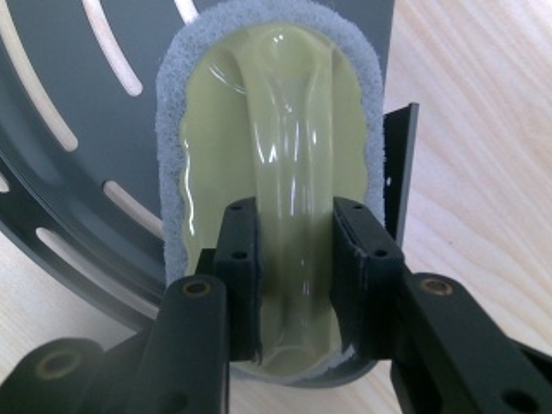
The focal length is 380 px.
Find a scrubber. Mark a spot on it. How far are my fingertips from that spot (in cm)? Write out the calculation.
Where the fingertips would meet: pixel (289, 235), depth ≈ 11.2 cm
Scrubber: pixel (269, 80), depth ≈ 9.1 cm
Forward = object depth - fingertip depth = 9.1 - 11.2 = -2.1 cm
Right of the fingertips ≈ -0.6 cm
Down from the fingertips ≈ -3.9 cm
Straight-line distance = sqrt(forward^2 + right^2 + down^2) = sqrt((-2.1)^2 + (-0.6)^2 + (-3.9)^2) = 4.5 cm
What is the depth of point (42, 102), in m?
0.17
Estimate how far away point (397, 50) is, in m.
0.18
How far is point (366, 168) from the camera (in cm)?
11.4
